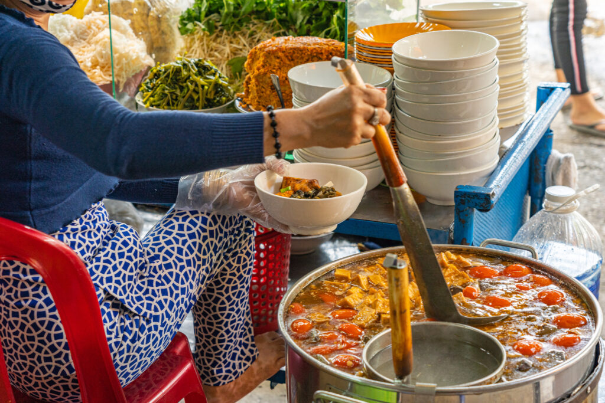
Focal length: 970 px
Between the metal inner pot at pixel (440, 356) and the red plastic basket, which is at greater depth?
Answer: the red plastic basket
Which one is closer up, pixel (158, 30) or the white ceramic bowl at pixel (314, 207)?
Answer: the white ceramic bowl at pixel (314, 207)
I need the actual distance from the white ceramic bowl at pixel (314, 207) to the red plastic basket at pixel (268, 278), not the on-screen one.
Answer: about 1.0 ft
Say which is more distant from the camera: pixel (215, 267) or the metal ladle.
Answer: pixel (215, 267)
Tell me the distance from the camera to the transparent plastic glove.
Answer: about 4.7 ft
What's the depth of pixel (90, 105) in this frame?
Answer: about 3.7 ft
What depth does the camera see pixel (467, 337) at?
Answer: about 3.9 ft
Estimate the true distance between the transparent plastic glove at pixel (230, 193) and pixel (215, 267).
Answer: about 0.4 ft
